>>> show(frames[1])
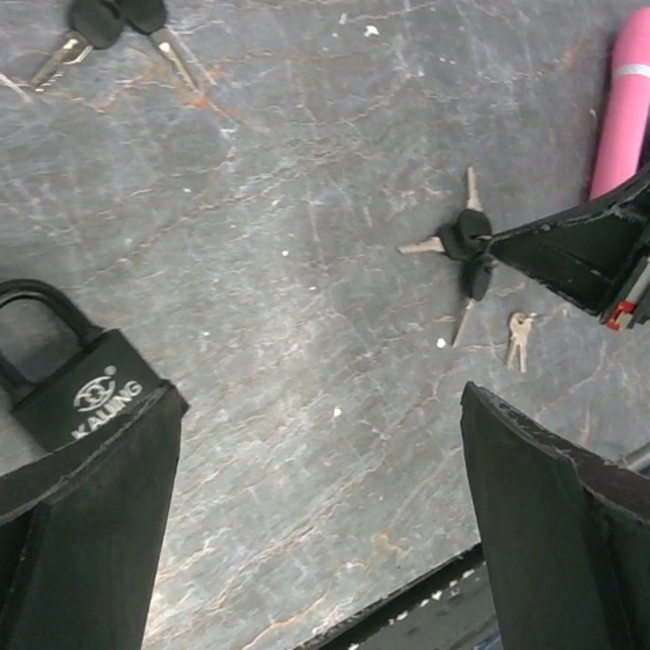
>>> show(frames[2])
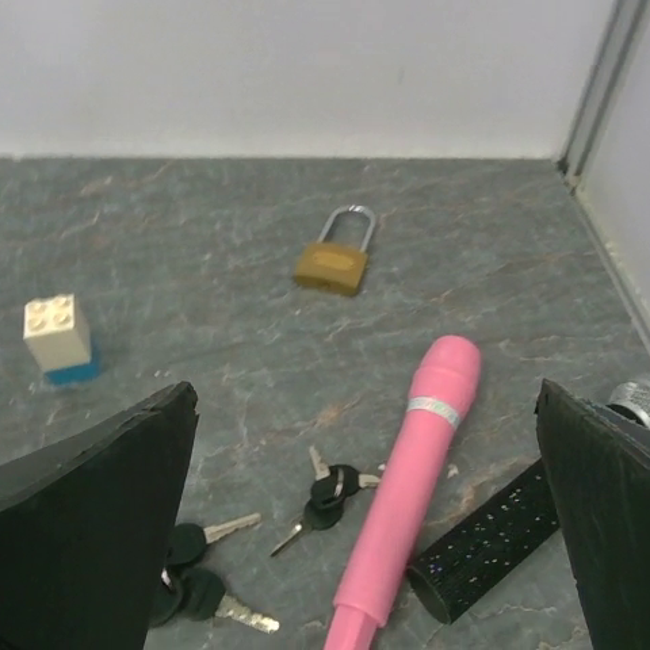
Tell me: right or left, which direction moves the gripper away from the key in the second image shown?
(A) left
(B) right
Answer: B
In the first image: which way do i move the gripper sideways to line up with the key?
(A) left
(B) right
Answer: A
